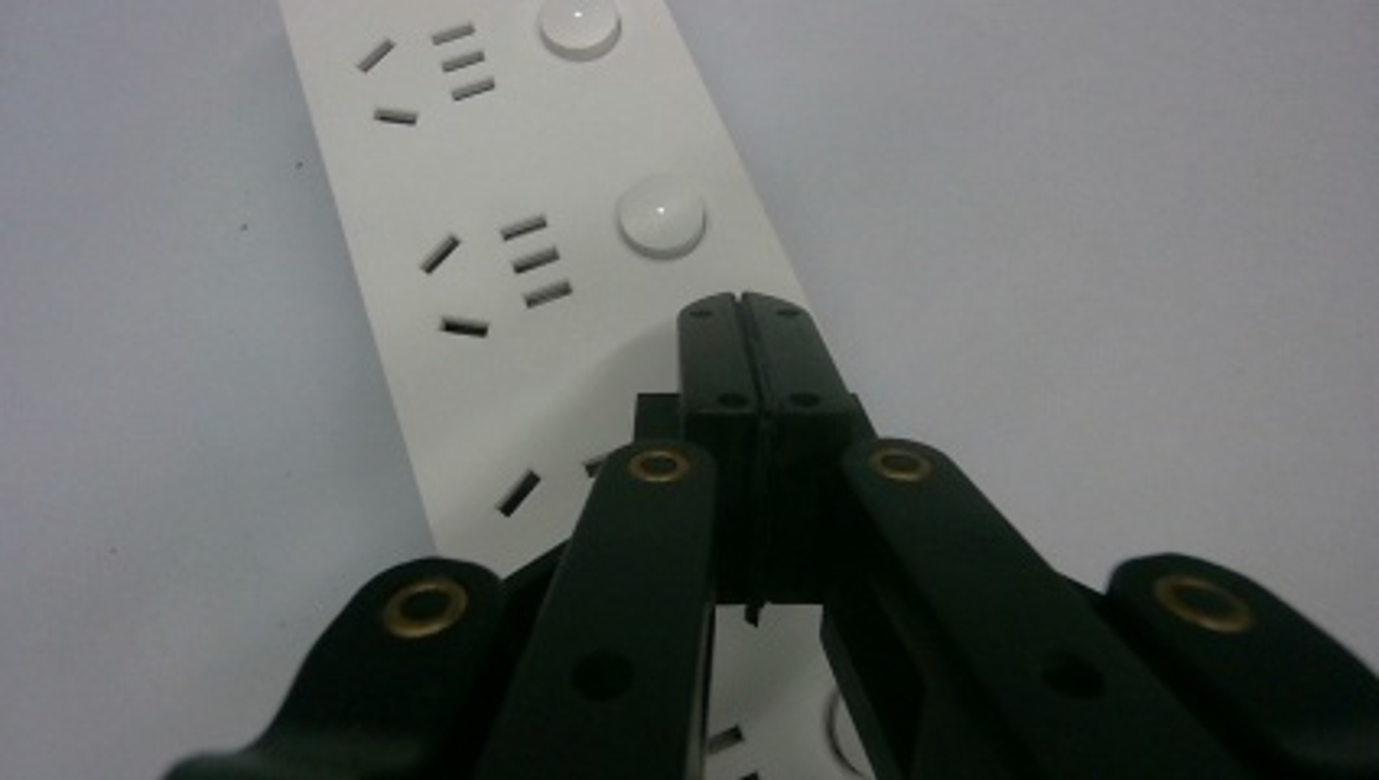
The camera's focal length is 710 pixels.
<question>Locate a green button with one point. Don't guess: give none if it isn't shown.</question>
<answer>none</answer>
